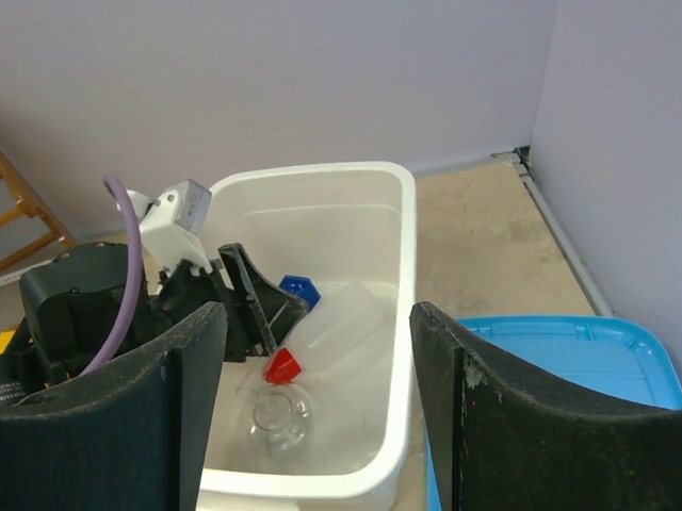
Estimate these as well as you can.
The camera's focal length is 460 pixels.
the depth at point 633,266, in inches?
20.8 inches

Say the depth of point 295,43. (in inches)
23.6 inches

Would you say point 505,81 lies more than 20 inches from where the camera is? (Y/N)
Y

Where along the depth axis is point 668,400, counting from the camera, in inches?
17.7 inches

